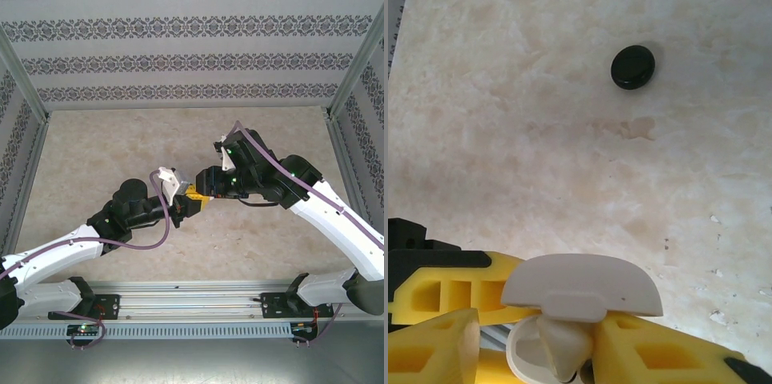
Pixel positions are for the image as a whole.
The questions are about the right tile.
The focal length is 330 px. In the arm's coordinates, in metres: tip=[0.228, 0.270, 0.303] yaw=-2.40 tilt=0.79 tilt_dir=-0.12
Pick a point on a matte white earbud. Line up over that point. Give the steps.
Matte white earbud: pixel (561, 347)
Going straight down, the gripper lands at: (534, 323)
Gap right in the image ≈ 0.009 m
Gap up in the image ≈ -0.005 m
Image right, in the arm's axes = (cos(yaw), sin(yaw)) = (cos(-2.40), sin(-2.40)) = (-0.737, -0.675)
Image up, in the arm's axes = (-sin(yaw), cos(yaw)) = (0.675, -0.737)
Move = gap right × image right + gap up × image up = 0.009 × (-0.737, -0.675) + (-0.005) × (0.675, -0.737) = (-0.010, -0.002) m
Target = tip + move = (0.228, 0.270) + (-0.010, -0.002) = (0.218, 0.268) m
Distance to move = √((-0.010)² + (-0.002)²) = 0.010 m
Lined up to begin with (within 0.02 m)? 0.010 < 0.02, so yes
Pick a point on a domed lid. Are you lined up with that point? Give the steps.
Domed lid: pixel (581, 288)
Going straight down, the gripper lands at: (534, 323)
Gap right in the image ≈ 0.016 m
Gap up in the image ≈ 0.012 m
Image right, in the arm's axes = (cos(yaw), sin(yaw)) = (cos(-2.40), sin(-2.40)) = (-0.737, -0.675)
Image up, in the arm's axes = (-sin(yaw), cos(yaw)) = (0.675, -0.737)
Move = gap right × image right + gap up × image up = 0.016 × (-0.737, -0.675) + 0.012 × (0.675, -0.737) = (-0.004, -0.020) m
Target = tip + move = (0.228, 0.270) + (-0.004, -0.020) = (0.224, 0.250) m
Distance to move = √((-0.004)² + (-0.020)²) = 0.02040 m
Lined up (within 0.02 m)? 0.02040 ≥ 0.02, so no
